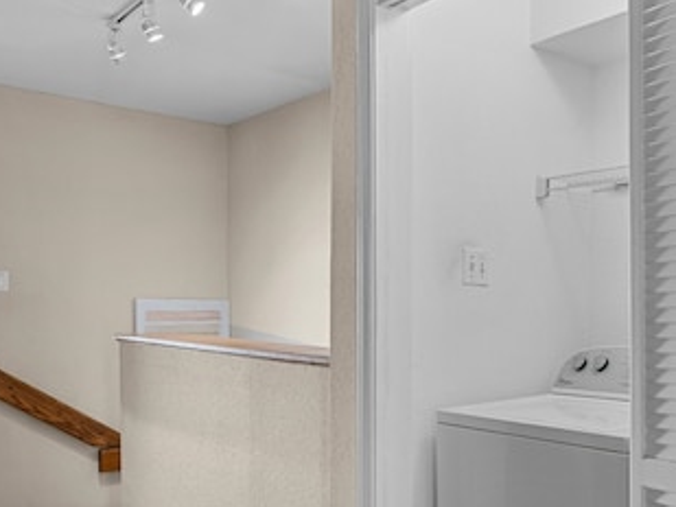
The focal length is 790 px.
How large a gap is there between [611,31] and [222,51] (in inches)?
82.1

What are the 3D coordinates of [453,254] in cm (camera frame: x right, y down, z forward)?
(34, 0, 230)

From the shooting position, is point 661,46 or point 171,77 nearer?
point 661,46

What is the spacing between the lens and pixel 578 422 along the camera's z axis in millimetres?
1906

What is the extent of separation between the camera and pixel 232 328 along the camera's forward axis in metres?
5.35

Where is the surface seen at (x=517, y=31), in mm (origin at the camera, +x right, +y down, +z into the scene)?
(579, -709, 2514)

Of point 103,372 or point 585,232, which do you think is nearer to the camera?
point 585,232

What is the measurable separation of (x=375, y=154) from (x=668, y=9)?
87 cm

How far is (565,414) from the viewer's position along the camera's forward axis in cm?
206

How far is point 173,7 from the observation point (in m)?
3.35

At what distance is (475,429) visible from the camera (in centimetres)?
207

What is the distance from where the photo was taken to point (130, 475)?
12.0ft

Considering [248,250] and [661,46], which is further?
[248,250]

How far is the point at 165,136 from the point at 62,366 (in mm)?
1522

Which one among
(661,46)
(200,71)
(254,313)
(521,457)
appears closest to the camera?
(661,46)

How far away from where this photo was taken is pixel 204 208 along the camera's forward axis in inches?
210

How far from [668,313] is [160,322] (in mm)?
4186

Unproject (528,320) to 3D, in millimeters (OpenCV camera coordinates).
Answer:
(615, 215, 2468)

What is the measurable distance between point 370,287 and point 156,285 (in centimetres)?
334

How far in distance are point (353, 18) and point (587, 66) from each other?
97 centimetres

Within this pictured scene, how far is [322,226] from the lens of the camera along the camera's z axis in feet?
15.0

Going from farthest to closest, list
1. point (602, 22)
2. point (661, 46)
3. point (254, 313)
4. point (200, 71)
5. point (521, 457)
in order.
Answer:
point (254, 313) > point (200, 71) > point (602, 22) > point (521, 457) > point (661, 46)

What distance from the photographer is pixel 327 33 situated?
143 inches
